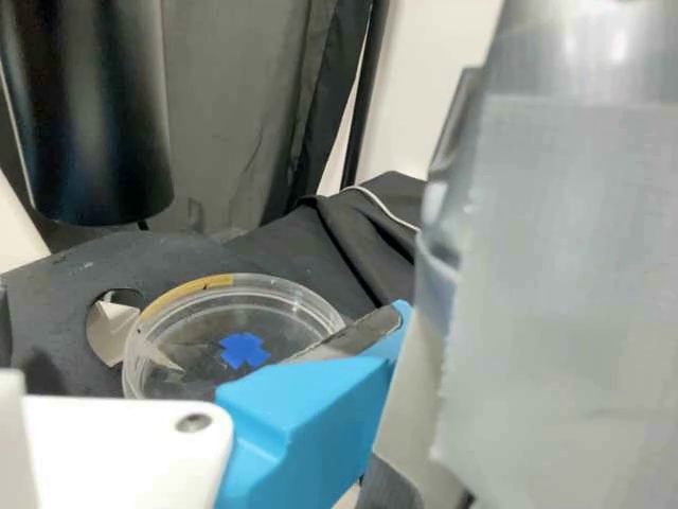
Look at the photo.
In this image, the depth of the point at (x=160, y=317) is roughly 21.6 cm.
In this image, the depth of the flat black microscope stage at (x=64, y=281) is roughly 25.2 cm.
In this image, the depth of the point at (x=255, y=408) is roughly 7.3 cm.
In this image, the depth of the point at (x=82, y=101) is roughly 13.4 cm.
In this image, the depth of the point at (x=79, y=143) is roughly 14.0 cm.
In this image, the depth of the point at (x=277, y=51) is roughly 92.8 cm.
